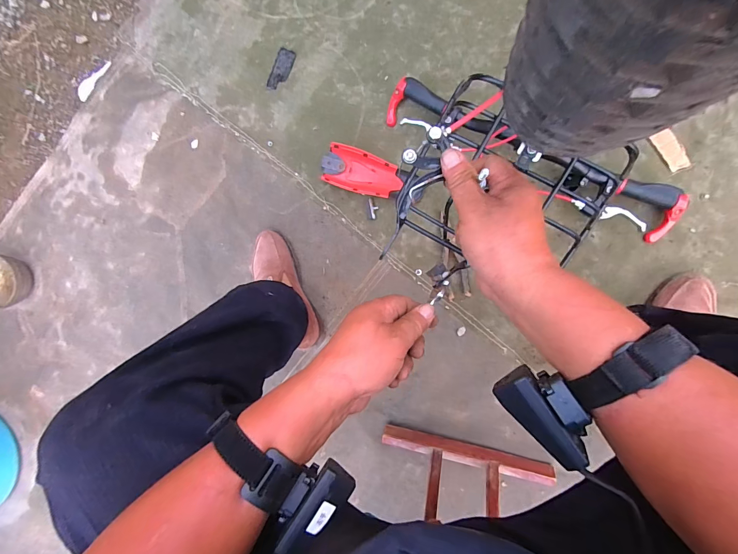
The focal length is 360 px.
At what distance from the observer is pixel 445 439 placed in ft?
2.249

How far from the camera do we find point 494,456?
657 millimetres

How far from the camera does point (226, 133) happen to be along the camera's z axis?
0.772 meters

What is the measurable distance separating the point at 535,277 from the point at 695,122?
24.34 inches

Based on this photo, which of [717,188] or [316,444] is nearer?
[316,444]

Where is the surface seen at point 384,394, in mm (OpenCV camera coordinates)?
(32, 236, 722)

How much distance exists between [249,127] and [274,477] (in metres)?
0.707

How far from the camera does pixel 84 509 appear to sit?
0.928ft

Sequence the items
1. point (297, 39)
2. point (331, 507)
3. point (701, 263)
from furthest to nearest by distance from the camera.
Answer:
point (297, 39) → point (701, 263) → point (331, 507)

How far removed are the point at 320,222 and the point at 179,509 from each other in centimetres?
57.4

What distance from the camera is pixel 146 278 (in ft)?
2.714

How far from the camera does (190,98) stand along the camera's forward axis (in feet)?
2.577

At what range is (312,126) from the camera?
73.6 cm

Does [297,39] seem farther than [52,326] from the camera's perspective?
No

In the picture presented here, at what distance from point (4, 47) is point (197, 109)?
52.2cm

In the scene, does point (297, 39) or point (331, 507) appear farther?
point (297, 39)

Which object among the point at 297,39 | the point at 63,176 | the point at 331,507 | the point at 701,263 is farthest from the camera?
the point at 63,176

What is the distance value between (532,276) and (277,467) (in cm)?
22.9

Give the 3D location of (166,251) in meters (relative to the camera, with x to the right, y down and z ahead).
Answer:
(-0.459, -0.057, 0.814)

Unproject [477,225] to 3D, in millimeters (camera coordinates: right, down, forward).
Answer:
(82, -39, 270)

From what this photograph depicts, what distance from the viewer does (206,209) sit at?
31.32 inches

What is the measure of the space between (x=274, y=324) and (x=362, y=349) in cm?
33.4

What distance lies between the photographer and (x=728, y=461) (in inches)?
7.24
